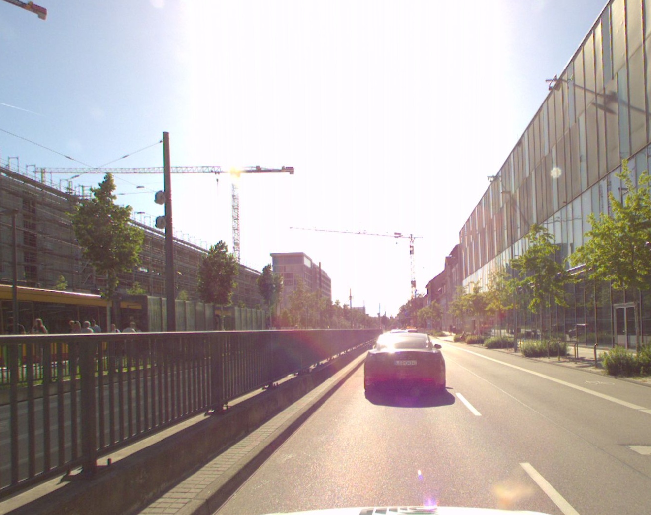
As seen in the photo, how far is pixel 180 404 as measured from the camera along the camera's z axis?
16.4 ft

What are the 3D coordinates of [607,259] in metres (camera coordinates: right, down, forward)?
(8.69, 0.01, 13.77)

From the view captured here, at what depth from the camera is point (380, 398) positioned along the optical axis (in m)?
10.1

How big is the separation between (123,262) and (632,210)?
16.1m

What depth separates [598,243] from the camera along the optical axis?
14.5 meters

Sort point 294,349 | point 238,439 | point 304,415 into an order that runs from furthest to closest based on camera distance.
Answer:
point 294,349 → point 304,415 → point 238,439

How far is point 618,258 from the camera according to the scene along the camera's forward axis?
45.2 ft

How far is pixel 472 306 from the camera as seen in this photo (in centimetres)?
4331

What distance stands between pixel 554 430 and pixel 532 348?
18204mm

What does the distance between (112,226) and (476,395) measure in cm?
1314

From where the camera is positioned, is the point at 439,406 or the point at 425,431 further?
the point at 439,406

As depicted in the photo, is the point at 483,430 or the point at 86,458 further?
the point at 483,430

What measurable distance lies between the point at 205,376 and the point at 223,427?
0.63 metres

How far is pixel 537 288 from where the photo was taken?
23.1 m

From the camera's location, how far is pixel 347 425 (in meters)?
7.28

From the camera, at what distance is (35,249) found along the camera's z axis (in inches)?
2511

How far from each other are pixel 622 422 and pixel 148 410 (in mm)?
6849

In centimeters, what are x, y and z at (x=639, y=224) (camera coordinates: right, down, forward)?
(998, -108, 1419)

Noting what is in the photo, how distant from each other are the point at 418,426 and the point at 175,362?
389 cm

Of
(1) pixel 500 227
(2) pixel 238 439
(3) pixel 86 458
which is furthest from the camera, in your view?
(1) pixel 500 227

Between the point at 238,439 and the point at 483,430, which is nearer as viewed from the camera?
the point at 238,439

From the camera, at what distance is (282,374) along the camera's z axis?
30.1 feet

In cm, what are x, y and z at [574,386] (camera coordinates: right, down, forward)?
(641, 322, 1124)
